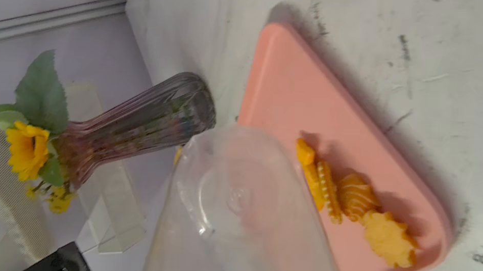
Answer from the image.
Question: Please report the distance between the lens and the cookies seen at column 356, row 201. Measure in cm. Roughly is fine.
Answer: 27

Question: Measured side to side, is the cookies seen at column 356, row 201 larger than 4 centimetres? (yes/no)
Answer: No

